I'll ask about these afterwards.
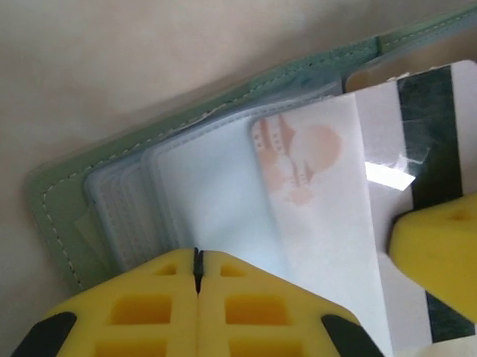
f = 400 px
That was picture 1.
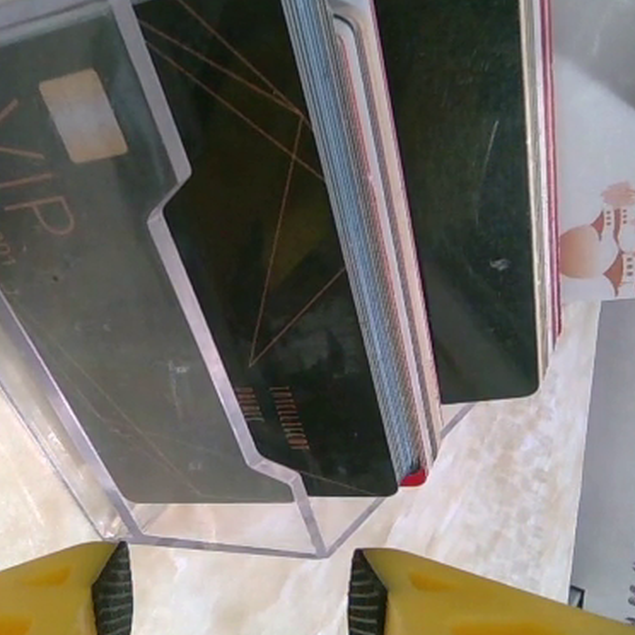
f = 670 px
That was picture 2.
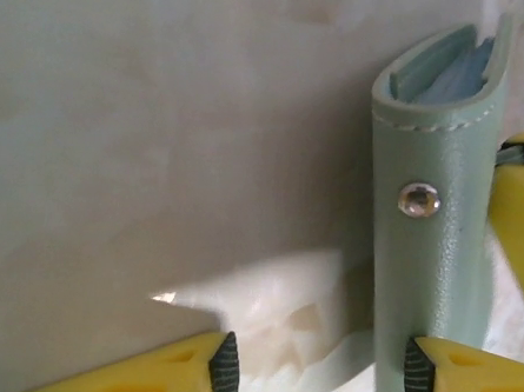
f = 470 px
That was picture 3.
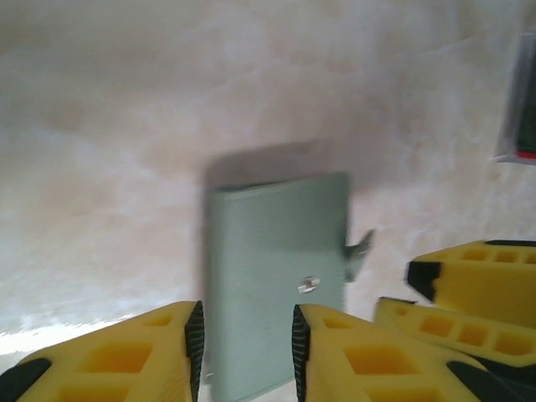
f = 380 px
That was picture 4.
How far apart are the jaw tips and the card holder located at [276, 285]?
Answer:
3.5 in.
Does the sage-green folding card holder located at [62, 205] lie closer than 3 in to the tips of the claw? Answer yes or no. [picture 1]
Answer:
Yes.
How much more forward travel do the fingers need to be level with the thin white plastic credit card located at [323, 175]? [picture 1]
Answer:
0.6 in.
